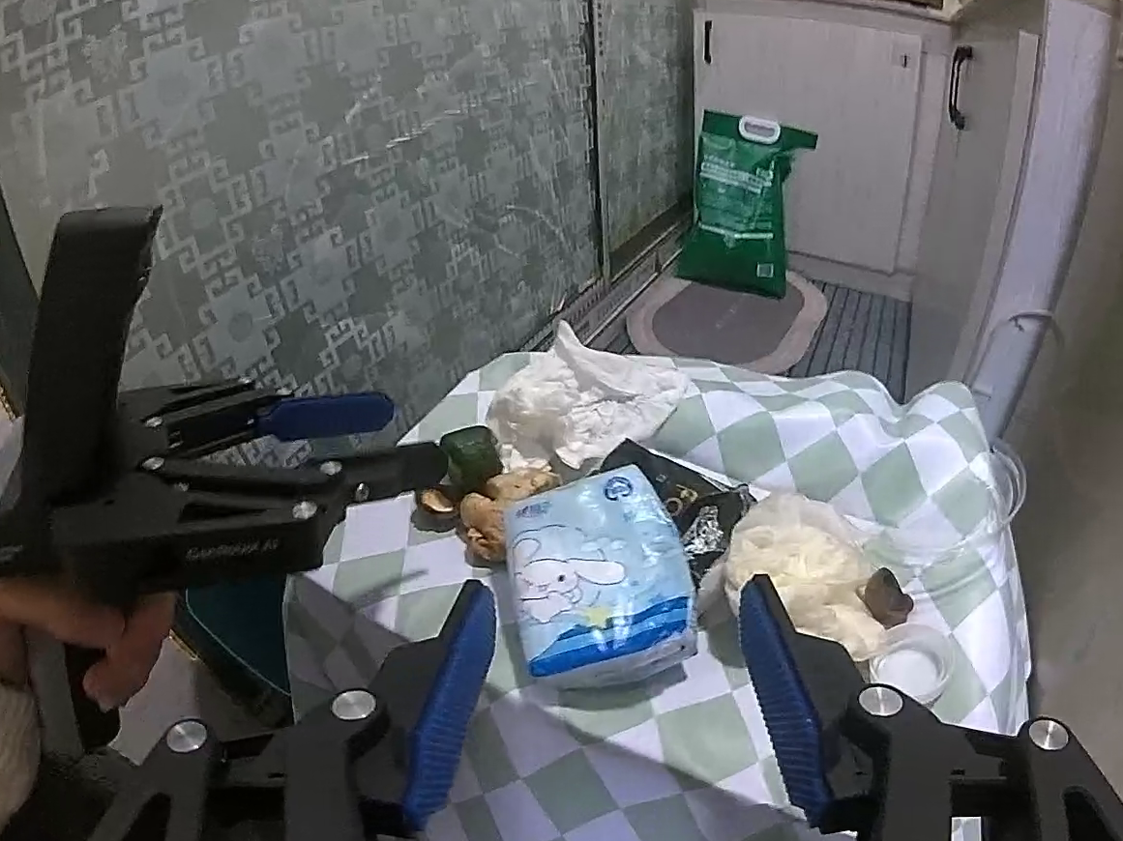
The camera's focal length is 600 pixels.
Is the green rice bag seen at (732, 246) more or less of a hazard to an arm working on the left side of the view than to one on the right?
Less
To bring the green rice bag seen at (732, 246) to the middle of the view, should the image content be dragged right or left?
Left
